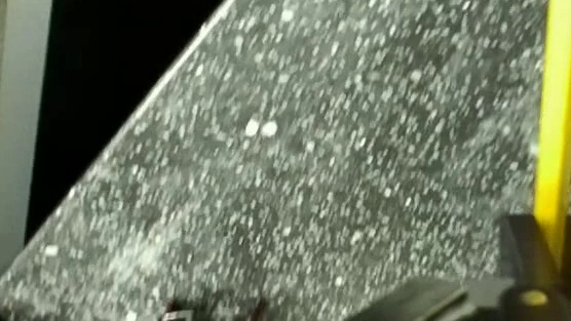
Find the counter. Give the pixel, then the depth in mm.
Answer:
[346, 160], 319 mm

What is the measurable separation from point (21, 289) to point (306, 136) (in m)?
0.162

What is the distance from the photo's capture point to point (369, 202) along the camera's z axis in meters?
0.327

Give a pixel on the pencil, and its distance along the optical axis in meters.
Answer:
(568, 17), 0.138 meters

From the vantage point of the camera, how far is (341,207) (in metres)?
0.330

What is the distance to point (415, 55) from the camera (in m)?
0.293

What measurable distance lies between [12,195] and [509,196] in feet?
0.809

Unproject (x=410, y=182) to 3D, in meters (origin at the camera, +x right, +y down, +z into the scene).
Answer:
(0.053, 0.009, 0.318)

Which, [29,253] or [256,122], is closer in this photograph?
[256,122]

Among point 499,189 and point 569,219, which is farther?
point 499,189

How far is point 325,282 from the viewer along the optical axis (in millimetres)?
350

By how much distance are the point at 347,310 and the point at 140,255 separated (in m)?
0.098

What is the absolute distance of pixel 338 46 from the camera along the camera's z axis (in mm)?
297

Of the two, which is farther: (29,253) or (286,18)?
(29,253)

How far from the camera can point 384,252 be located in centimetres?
33.7

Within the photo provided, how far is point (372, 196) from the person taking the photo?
1.066ft

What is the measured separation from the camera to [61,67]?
37.5 centimetres

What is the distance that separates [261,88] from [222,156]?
3.6cm

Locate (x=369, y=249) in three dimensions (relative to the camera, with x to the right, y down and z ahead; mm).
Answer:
(38, 40, 338)
